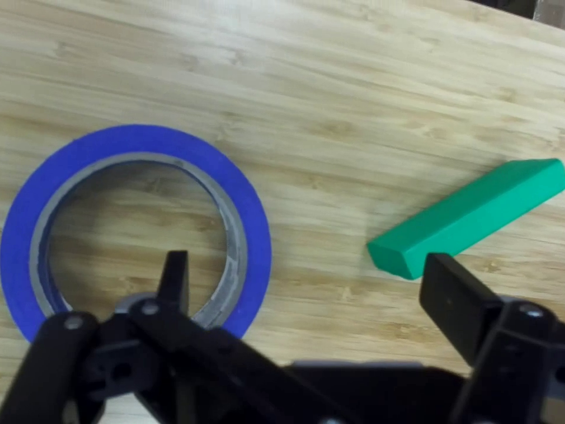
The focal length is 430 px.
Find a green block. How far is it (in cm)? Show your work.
Position in the image: (446, 228)
Edges: (379, 268), (561, 161)
Size in pixels = √((561 - 379)² + (268 - 161)²) = 211 px
Physical size ≈ 9.4 cm
Depth = focal length × physical size / size in pixels = 430 × 9.4 / 211 = 19.2 cm
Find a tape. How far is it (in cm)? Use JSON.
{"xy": [126, 143], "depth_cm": 15.8}
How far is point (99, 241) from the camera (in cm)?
18.0
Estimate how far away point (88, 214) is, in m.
0.178
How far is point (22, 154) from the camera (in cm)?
17.0
